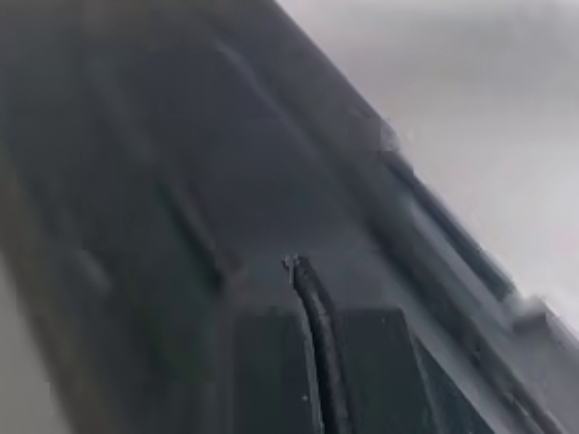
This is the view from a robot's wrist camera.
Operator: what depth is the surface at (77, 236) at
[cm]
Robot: ~12.9cm.
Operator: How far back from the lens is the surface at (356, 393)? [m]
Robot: ~0.067m.
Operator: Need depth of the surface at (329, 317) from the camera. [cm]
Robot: ~7.6cm.
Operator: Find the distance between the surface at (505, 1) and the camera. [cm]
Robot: ~31.7cm.
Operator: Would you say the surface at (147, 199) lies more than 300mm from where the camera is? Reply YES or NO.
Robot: NO.
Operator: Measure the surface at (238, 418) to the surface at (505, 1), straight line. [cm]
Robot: ~28.3cm.
